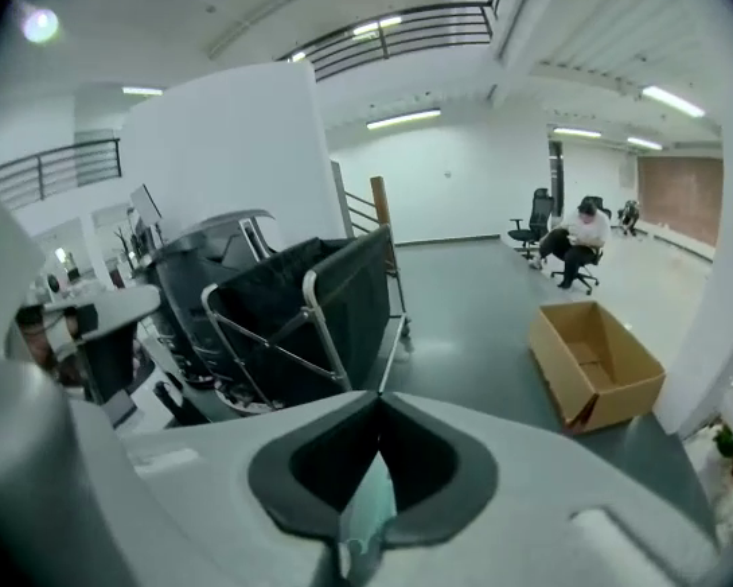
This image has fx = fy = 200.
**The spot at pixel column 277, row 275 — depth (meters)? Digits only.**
0.96

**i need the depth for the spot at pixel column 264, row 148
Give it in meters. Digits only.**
1.13

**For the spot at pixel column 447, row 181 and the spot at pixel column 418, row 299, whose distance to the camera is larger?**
spot at pixel column 447, row 181

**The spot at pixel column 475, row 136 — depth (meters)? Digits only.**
2.65

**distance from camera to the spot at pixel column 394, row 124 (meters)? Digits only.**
2.98

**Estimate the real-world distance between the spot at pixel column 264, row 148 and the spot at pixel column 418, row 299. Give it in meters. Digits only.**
1.73

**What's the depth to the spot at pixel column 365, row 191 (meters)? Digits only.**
3.68

